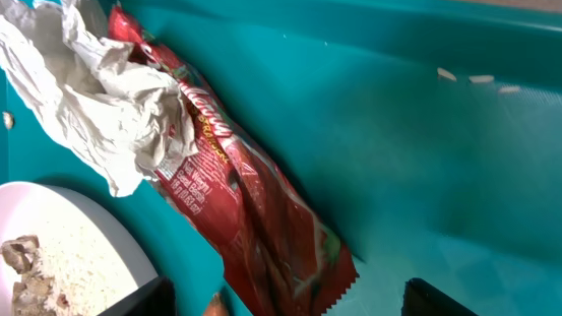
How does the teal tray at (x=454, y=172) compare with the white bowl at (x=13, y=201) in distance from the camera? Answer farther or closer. closer
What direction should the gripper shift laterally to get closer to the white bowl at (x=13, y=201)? left
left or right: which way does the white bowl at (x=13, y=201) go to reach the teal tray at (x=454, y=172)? right
